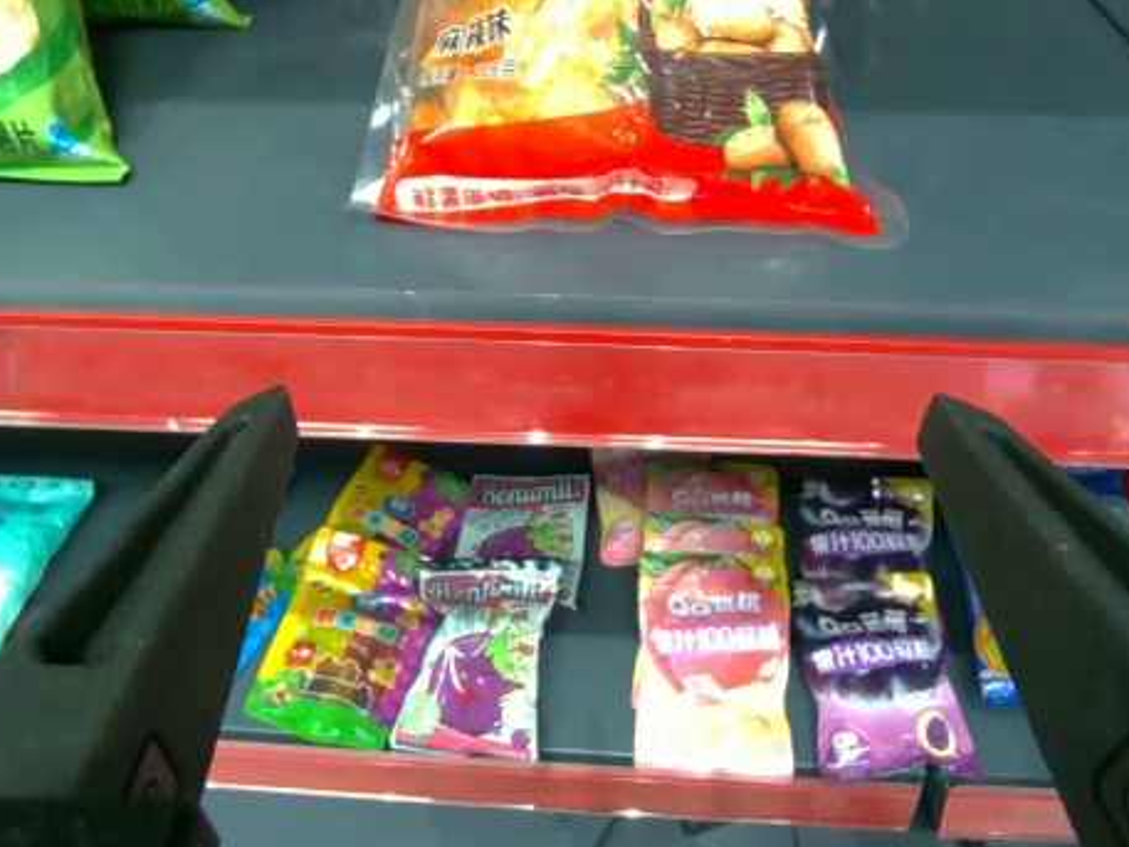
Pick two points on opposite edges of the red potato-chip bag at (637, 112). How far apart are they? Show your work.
True size ≈ 16.4 cm
Endpoints: (377, 103), (836, 120)
Size in pixels = √((836 - 377)² + (120 - 103)²) = 459 px
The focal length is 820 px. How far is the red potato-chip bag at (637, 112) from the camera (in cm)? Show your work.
Depth = focal length · true size / size in pixels = 820 · 16.4 / 459 = 29.3 cm
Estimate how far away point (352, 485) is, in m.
0.711
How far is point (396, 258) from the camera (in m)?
0.280
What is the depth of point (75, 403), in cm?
28.1
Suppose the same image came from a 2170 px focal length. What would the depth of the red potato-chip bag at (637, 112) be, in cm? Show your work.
Depth = focal length · true size / size in pixels = 2170 · 16.4 / 459 = 77.5 cm
